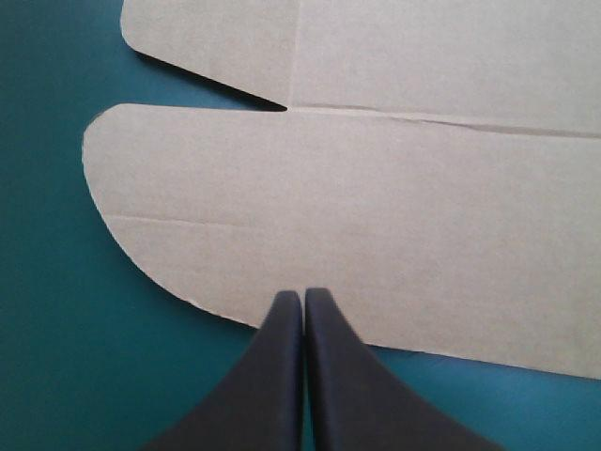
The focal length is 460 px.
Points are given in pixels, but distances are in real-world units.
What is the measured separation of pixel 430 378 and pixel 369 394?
128mm

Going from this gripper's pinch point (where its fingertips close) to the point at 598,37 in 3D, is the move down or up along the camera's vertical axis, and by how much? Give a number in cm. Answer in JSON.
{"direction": "up", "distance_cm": 10.3}

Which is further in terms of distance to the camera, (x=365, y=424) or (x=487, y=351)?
(x=487, y=351)

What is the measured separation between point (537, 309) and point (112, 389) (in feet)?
0.590

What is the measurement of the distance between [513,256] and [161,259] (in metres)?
0.149

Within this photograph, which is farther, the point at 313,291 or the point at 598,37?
the point at 598,37

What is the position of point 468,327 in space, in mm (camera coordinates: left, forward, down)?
(-68, 186, 50)

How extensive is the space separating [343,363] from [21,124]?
0.224 meters

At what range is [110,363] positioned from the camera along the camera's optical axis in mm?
206

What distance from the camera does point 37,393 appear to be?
0.208m

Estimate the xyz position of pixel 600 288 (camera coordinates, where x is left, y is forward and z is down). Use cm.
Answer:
(-12.0, 18.5, 3.4)

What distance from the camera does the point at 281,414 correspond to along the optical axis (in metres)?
0.066

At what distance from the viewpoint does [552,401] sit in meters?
0.178

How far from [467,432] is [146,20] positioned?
23.4 cm

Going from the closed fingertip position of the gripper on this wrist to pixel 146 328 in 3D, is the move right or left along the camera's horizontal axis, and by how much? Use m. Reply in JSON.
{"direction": "left", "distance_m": 0.068}

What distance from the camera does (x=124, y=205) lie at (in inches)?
8.49

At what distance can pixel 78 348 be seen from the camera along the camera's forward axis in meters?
0.209

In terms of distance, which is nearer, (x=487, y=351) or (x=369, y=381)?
(x=369, y=381)

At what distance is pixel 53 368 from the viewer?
209mm

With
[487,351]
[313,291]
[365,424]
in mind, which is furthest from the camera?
[487,351]

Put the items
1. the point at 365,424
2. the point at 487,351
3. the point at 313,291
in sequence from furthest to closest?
the point at 487,351 → the point at 313,291 → the point at 365,424

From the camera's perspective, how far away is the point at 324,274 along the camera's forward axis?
198 mm

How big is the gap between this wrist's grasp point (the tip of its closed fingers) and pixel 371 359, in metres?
0.039

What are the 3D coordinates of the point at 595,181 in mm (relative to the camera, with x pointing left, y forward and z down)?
(-122, 191, -8)

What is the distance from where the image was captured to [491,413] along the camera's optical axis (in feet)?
0.594

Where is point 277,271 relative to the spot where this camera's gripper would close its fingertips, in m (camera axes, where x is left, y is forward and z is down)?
(0.010, 0.080, -0.002)
